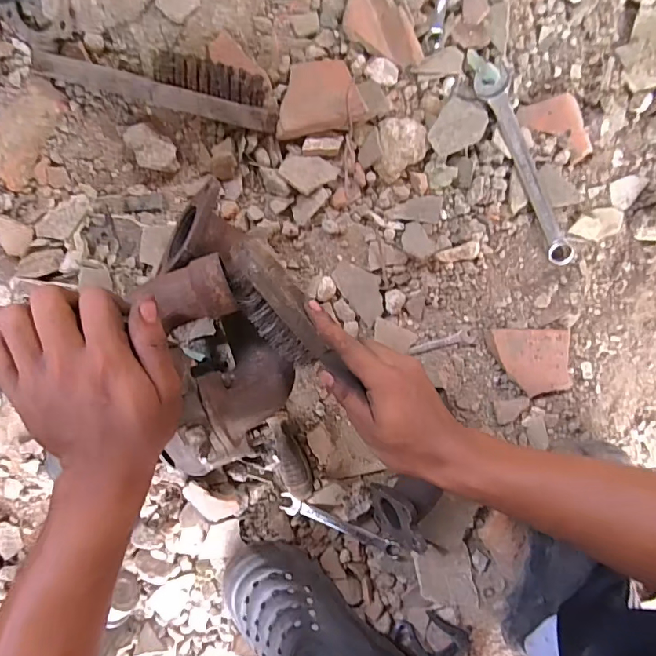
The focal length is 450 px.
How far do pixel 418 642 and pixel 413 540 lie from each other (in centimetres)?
17.9

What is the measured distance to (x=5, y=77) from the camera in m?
0.472

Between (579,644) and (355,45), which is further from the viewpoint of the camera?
(355,45)

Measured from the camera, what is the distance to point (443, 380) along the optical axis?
0.500 meters

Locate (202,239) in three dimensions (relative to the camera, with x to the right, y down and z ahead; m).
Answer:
(-0.111, -0.076, 0.404)

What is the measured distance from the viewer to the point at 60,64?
446mm

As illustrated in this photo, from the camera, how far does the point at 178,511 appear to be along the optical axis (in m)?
0.495

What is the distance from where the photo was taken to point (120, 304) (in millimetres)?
291

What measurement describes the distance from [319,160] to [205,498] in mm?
378

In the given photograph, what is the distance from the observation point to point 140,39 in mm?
469

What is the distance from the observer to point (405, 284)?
0.499 m

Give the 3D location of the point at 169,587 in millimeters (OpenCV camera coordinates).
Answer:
(-188, 306, 505)

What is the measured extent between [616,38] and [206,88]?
41.1 cm

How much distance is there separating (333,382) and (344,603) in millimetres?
289

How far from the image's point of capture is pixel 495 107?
0.472 metres

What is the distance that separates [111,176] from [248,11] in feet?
0.712

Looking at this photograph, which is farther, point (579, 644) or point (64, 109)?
point (64, 109)

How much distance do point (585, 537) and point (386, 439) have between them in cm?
15.1

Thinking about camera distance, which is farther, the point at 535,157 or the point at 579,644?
the point at 535,157

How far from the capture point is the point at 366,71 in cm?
48.6

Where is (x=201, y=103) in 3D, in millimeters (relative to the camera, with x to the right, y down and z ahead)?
(-121, -212, 450)
